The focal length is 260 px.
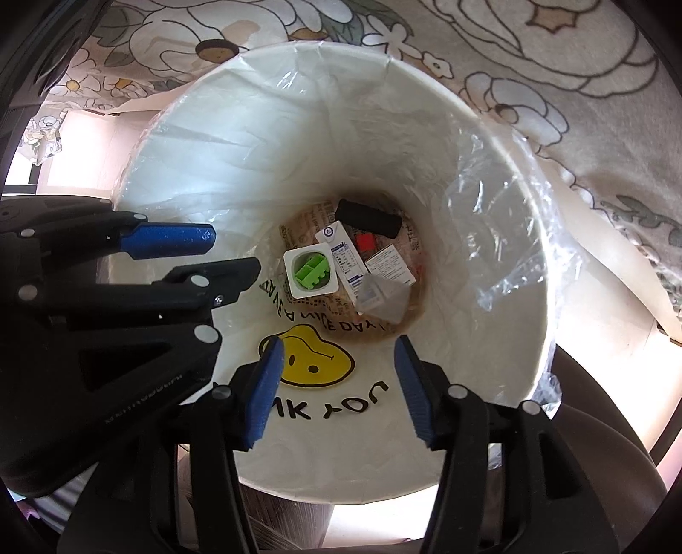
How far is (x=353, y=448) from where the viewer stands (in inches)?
6.00

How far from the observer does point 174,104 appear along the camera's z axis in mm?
98

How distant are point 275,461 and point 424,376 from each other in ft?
0.429

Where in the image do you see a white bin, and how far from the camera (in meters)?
(503, 333), 0.101 meters

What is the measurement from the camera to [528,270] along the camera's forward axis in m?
0.074

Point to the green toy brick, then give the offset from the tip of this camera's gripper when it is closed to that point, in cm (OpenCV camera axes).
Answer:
(310, 271), offset (-3.6, -4.7, 20.3)

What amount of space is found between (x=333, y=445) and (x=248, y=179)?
224mm

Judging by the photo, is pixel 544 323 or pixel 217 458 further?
pixel 544 323

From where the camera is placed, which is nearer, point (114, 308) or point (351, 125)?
point (114, 308)

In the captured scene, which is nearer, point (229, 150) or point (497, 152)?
point (497, 152)

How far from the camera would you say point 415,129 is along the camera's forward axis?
11.1 centimetres

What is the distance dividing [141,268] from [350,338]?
247mm

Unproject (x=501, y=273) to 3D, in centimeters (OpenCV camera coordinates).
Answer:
(5.9, -0.2, 8.2)

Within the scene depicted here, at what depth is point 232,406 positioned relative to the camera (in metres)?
0.069

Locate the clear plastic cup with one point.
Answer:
(382, 301)

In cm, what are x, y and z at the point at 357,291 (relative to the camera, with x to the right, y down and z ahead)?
(2.4, 1.6, 32.9)

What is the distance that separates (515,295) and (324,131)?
0.169 metres

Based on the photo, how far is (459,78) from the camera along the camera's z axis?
0.068 metres

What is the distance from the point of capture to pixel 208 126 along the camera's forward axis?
12.9 cm

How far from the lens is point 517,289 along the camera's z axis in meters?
0.079
